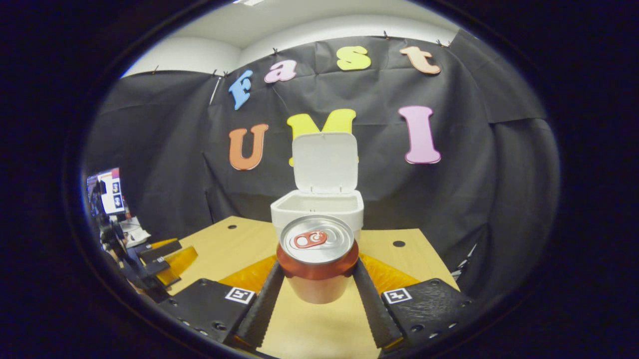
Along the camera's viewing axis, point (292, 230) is 12.0 centimetres out.
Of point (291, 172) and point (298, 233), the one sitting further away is point (291, 172).
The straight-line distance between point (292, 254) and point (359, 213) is 21.4 centimetres.
